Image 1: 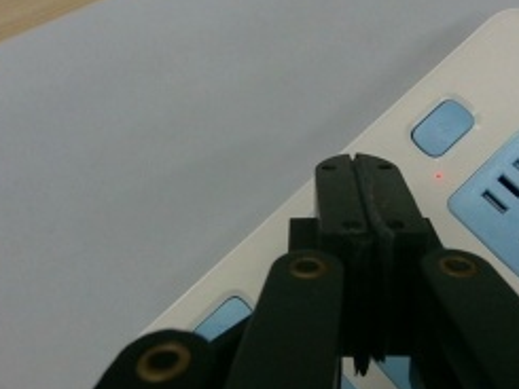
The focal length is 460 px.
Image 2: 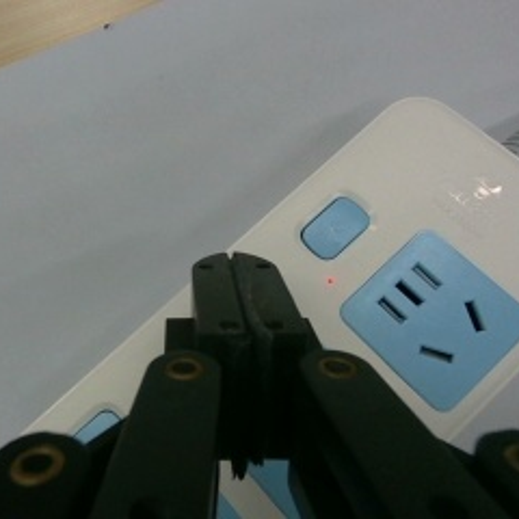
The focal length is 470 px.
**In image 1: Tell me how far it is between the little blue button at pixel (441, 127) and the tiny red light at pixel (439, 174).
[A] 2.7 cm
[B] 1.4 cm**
[B]

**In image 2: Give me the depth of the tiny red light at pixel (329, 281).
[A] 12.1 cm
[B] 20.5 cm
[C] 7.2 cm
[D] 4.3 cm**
[A]

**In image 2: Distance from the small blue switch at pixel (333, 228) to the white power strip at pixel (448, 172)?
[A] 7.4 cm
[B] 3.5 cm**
[B]

